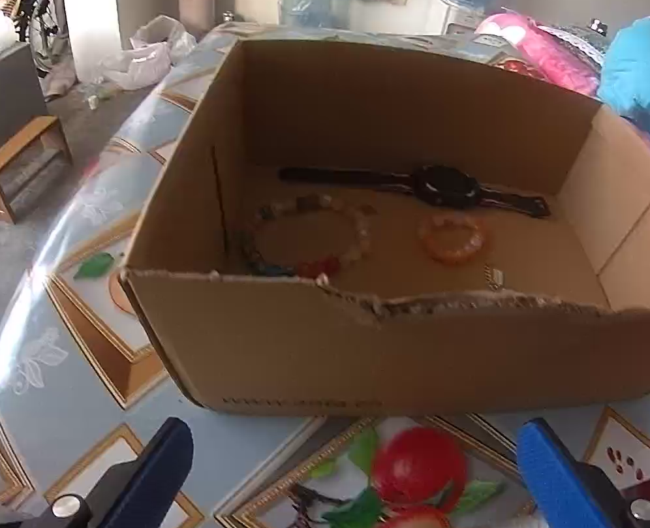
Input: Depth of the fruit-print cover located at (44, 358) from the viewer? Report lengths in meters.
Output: 0.199 meters.
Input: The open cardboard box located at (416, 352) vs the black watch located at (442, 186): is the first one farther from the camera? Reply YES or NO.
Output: NO
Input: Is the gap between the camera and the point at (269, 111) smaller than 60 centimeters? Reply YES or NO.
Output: YES
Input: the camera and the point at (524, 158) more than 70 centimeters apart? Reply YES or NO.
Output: NO
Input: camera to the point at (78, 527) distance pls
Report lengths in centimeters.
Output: It's 5.4 centimeters away.
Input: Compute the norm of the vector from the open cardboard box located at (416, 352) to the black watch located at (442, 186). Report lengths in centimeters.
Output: roughly 20.3 centimeters
